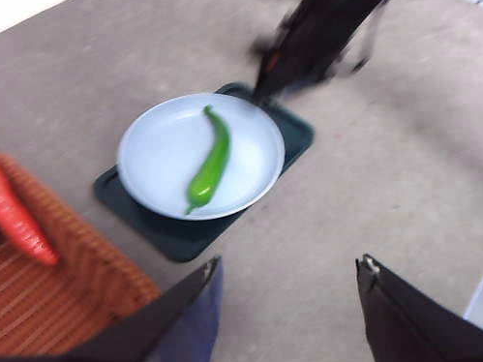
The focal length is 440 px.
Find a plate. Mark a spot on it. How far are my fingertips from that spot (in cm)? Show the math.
Where the fingertips would meet: pixel (291, 270), depth ≈ 13.3 cm
Plate: pixel (165, 146), depth ≈ 58.3 cm
Ahead = object depth − fingertip depth = 58.3 − 13.3 = 45.0 cm
Right of the fingertips ≈ -16.8 cm
Down from the fingertips ≈ -7.3 cm
Total distance = √(ahead² + right² + down²) = √(45.0² + (-16.8)² + (-7.3)²) = 48.6 cm
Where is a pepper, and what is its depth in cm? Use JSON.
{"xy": [203, 185], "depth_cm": 52.4}
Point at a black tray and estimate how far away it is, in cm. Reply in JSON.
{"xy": [180, 239], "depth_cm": 50.5}
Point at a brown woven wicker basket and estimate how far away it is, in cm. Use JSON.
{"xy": [36, 309], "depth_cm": 44.0}
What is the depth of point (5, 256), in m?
0.469
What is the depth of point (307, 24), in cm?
42.1
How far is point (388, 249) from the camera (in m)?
0.521
